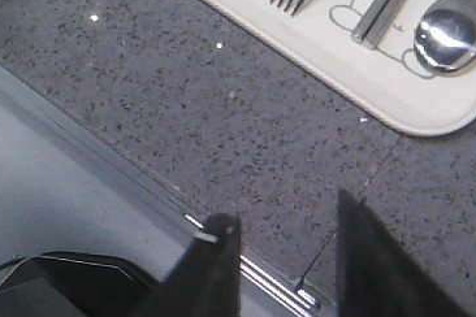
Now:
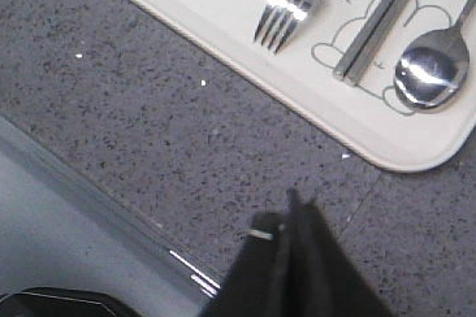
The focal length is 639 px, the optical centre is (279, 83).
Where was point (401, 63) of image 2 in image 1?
[421, 25]
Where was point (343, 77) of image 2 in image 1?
[362, 40]
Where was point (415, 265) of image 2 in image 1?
[434, 229]
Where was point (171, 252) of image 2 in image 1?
[186, 217]
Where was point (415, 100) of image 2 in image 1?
[435, 64]
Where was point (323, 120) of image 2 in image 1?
[341, 83]
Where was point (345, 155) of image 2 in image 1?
[363, 118]
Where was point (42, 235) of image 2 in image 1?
[59, 201]
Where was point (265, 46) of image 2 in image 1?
[282, 8]
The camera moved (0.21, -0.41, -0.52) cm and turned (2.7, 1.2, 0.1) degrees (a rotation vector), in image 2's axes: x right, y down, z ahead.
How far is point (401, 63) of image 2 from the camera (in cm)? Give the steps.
In image 1: (421, 25)
Lens distortion: small
With the camera's turn undone = (421, 25) rotated by (-2.7, -1.2, -0.1) degrees = (407, 55)
Parallax in y = 55 - 63 = -8 px, too small to triangulate
Depth by eye: about 35.7 cm
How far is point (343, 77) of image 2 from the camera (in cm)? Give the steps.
In image 1: (362, 40)
Lens distortion: small
With the camera's turn undone = (362, 40) rotated by (-2.7, -1.2, -0.1) degrees = (348, 70)
Parallax in y = 70 - 77 = -7 px, too small to triangulate
Depth by eye: about 35.3 cm
